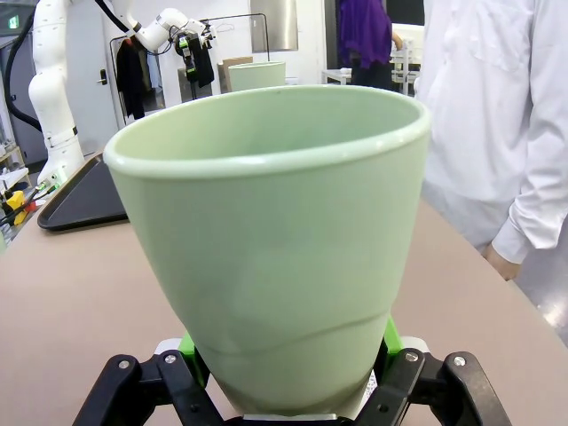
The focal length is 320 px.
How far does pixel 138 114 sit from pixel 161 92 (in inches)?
15.34

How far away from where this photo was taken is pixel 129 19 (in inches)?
32.97

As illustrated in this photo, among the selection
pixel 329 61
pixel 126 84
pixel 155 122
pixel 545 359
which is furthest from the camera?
pixel 329 61

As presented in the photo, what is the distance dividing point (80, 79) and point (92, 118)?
0.565m

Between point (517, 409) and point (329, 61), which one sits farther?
point (329, 61)

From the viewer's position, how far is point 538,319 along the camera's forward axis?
0.195 m

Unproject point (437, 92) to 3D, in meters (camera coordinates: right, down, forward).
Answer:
(0.279, -0.238, 0.523)

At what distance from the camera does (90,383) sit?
18.1cm

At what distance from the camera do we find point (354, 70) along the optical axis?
7.301 ft

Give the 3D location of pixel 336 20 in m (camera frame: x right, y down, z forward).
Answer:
(0.674, -2.780, 3.850)

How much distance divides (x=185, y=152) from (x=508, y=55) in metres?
0.547

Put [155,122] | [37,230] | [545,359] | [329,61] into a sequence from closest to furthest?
[155,122] < [545,359] < [37,230] < [329,61]

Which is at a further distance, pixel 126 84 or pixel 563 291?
pixel 126 84

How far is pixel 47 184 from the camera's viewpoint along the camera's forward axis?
781 mm

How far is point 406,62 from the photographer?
2.606 meters

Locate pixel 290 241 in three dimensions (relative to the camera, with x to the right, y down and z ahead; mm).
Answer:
(0, 4, 54)

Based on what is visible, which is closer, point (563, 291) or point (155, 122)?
point (155, 122)

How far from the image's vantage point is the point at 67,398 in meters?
0.167

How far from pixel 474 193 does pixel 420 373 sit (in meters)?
0.516

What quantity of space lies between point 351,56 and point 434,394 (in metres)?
2.593

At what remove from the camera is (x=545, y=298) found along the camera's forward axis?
128.4cm

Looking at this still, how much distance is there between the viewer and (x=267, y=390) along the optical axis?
0.087m

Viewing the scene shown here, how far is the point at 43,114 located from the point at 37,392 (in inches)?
33.07
